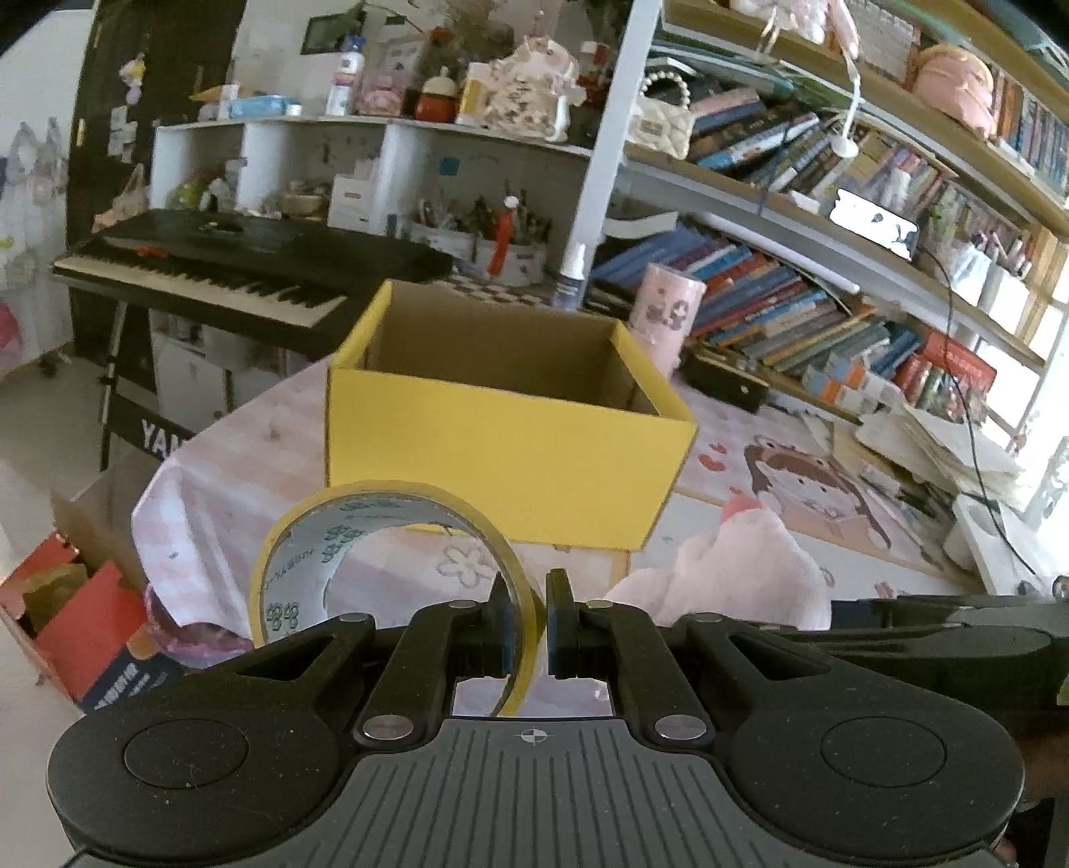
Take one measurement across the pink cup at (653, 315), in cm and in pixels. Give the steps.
Real span ≈ 8.7 cm
Opposite edges: (633, 308), (690, 329)
Apparent span = √((690 − 633)² + (329 − 308)²) = 61 px
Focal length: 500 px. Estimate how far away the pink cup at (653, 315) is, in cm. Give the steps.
Depth = focal length × real span ÷ apparent span = 500 × 8.7 ÷ 61 = 71.3 cm
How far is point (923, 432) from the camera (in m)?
0.643
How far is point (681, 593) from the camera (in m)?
0.196
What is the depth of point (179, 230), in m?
0.799
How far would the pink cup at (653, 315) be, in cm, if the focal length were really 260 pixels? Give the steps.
Depth = focal length × real span ÷ apparent span = 260 × 8.7 ÷ 61 = 37.1 cm
